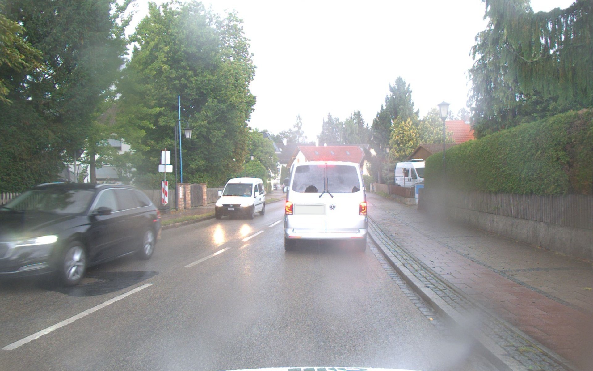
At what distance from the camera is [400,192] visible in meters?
35.7

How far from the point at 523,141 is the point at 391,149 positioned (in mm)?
34369

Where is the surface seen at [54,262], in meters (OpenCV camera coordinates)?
(-3.55, 1.10, 7.18)

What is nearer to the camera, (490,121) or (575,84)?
(575,84)

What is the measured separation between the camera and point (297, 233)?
10.5 metres

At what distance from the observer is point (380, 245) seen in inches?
411

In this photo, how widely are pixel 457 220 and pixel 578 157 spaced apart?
27.5 feet

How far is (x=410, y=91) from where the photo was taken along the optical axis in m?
49.7

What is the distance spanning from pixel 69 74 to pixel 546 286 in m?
13.9

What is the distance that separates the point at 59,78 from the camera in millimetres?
14091

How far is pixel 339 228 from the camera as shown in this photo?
412 inches

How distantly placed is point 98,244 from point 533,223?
872 cm

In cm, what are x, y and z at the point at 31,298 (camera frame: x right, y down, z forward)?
(-379, 154, 699)

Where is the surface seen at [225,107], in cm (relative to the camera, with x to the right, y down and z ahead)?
(-498, -469, 3280)

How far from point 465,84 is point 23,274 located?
17.8 metres

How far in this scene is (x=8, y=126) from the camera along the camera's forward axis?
526 inches

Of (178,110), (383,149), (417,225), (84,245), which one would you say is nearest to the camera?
(84,245)

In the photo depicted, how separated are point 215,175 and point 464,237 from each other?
91.3 feet

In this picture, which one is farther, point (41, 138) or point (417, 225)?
point (417, 225)

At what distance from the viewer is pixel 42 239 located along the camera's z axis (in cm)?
720

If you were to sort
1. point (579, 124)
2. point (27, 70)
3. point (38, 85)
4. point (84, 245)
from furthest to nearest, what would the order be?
point (38, 85)
point (27, 70)
point (579, 124)
point (84, 245)

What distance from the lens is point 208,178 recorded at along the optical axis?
113ft
